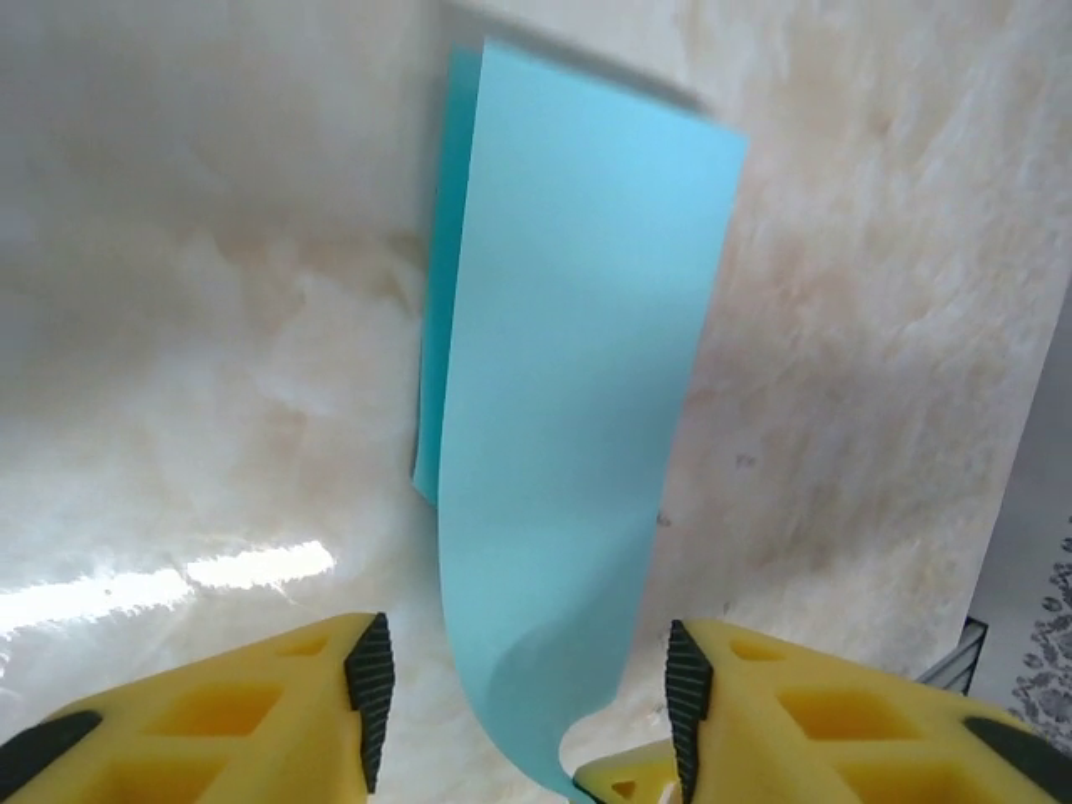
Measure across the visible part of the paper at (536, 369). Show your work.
Actual size: about 17.1 cm
Edges: (463, 684), (604, 82)
Size in pixels = sqrt((604 - 463)^2 + (684 - 82)^2) = 618 px
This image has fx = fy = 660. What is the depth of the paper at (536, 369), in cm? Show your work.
Depth = focal length * actual size / size in pixels = 660 * 17.1 / 618 = 18.3 cm
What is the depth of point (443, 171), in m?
0.153
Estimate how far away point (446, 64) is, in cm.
14.7
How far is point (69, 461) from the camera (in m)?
0.119
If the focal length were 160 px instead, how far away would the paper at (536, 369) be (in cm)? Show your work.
Depth = focal length * actual size / size in pixels = 160 * 17.1 / 618 = 4.4 cm
